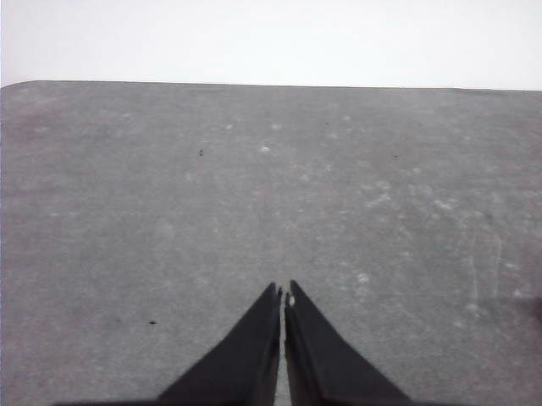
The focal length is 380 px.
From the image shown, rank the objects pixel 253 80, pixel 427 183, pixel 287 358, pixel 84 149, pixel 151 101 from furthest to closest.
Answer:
1. pixel 253 80
2. pixel 151 101
3. pixel 84 149
4. pixel 427 183
5. pixel 287 358

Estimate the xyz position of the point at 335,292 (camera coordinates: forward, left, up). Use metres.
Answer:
(0.279, -0.039, -0.065)

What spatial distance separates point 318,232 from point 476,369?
0.15 metres

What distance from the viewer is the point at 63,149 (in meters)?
0.45

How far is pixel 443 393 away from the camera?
0.22 meters

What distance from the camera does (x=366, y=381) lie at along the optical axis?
7.3 cm

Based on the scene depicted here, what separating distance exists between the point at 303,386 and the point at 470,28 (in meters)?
0.75

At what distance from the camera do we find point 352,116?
59.1cm

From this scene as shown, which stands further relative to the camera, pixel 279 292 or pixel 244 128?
pixel 244 128

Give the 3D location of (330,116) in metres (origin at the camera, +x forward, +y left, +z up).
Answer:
(0.587, -0.074, 0.132)

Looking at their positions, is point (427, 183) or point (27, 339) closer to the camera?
point (27, 339)

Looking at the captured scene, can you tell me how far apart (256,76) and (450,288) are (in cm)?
52.1

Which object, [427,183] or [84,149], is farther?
[84,149]

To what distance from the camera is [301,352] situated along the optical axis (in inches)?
3.33

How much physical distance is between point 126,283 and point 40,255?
0.261 feet

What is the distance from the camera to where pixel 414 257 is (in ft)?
1.04

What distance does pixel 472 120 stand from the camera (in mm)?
592

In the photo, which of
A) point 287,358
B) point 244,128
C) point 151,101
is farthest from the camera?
point 151,101

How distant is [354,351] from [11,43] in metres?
0.77

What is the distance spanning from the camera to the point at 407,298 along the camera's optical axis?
0.28m

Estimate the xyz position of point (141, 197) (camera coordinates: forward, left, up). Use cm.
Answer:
(37.2, 13.6, 0.5)

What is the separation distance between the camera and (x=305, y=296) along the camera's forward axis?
113mm

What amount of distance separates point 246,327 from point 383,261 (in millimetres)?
235
